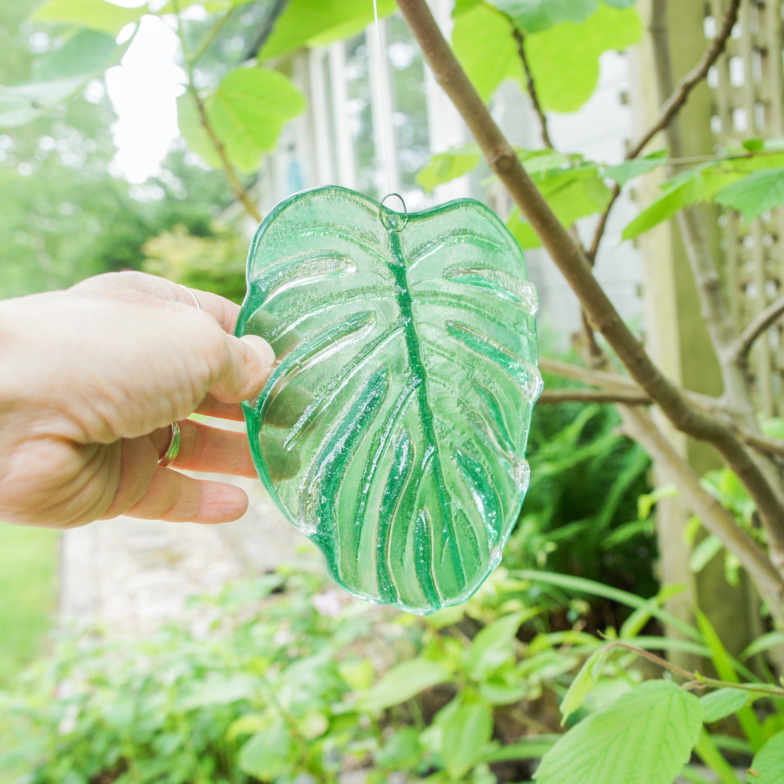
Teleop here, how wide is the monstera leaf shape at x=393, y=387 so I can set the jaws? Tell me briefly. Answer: Looks like 10.8 centimeters.
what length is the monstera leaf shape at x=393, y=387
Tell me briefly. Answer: close to 15.3 centimeters
